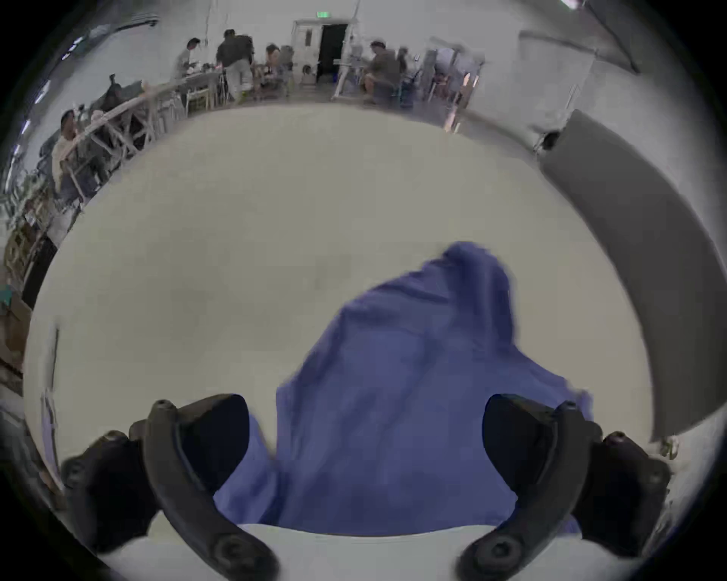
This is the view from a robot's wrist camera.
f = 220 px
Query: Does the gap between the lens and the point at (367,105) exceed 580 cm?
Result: no
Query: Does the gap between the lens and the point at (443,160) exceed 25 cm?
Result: yes
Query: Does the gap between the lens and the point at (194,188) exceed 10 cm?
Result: yes
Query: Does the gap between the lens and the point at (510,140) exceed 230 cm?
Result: yes
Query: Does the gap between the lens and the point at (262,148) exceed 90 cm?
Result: no
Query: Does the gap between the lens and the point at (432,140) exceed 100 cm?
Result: no
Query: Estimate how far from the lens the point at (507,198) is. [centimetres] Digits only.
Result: 45
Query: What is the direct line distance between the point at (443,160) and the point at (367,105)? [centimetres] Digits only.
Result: 359
